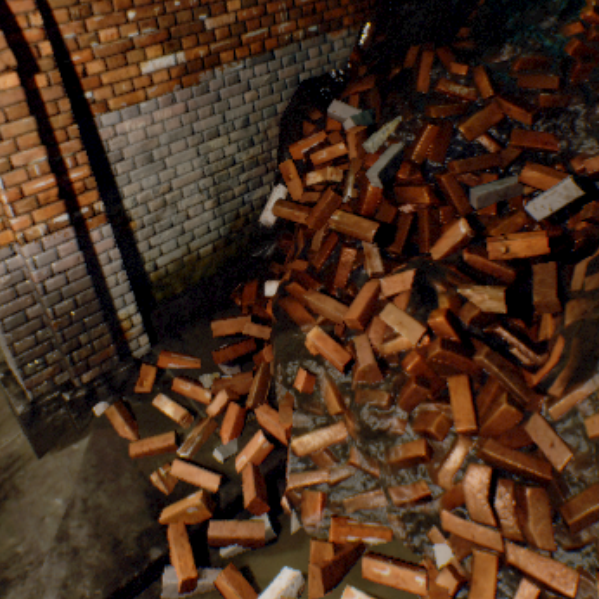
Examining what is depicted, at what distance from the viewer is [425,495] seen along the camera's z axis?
3009 millimetres

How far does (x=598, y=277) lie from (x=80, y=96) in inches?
128

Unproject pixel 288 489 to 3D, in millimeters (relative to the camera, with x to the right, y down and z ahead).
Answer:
(-89, 1055, 3453)

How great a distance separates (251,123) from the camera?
4.53m

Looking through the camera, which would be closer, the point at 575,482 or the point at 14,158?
the point at 575,482

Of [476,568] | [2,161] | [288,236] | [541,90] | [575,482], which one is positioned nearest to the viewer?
[575,482]

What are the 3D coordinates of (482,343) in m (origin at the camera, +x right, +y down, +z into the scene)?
(0.95, 0.20, 3.13)

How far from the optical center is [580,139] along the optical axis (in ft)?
11.3

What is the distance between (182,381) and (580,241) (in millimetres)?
2761

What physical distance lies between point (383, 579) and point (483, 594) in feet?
1.51

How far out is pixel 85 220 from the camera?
3659 mm

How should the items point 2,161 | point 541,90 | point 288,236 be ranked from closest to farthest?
point 2,161
point 541,90
point 288,236

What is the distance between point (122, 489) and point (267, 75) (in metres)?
3.30

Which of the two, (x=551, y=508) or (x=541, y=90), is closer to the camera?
(x=551, y=508)

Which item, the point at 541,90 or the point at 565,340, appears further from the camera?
the point at 541,90

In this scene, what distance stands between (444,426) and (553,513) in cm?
55

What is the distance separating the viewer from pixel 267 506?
134 inches

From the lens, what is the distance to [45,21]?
10.4 feet

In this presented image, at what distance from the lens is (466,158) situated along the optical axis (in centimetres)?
367

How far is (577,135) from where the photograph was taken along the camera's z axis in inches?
136

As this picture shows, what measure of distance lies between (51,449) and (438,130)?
345cm

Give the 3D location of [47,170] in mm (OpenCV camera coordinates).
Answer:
(-1606, -819, 3291)

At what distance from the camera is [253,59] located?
433 cm
